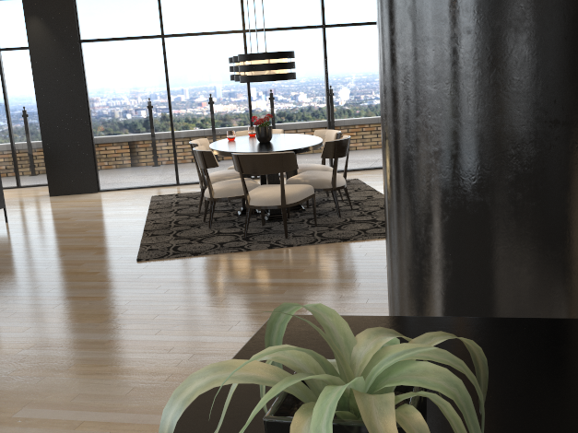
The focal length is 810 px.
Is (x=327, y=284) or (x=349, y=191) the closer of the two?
(x=327, y=284)

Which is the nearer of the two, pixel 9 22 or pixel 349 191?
pixel 349 191

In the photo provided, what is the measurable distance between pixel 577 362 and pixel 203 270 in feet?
17.6

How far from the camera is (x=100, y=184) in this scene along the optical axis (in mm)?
11451

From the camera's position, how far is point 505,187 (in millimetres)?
2430

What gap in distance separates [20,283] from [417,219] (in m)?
4.79

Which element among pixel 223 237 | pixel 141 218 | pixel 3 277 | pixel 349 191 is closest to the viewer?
pixel 3 277

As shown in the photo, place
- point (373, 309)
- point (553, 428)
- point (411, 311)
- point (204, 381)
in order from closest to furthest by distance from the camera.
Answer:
point (204, 381) < point (553, 428) < point (411, 311) < point (373, 309)

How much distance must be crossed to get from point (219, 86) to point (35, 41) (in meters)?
2.47

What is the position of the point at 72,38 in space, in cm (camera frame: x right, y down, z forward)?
(-286, -235, 1097)

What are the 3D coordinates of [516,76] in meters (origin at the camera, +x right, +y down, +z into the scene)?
(0.66, -0.41, 2.38)

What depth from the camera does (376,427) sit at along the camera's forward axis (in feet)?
2.36

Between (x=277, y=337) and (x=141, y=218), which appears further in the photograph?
(x=141, y=218)

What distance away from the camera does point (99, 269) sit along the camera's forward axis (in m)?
6.81

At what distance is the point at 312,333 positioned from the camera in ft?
4.94

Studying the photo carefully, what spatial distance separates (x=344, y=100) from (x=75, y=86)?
369 cm

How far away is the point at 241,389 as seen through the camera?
1267 millimetres

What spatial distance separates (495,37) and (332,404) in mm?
1832

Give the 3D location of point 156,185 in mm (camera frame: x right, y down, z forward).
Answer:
(-1859, -427, 11499)

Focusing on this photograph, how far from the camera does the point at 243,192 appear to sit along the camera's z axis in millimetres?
7547

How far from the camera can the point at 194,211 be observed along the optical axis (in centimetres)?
922

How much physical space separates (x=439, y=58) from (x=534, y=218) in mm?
567

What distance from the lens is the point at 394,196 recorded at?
2558 mm
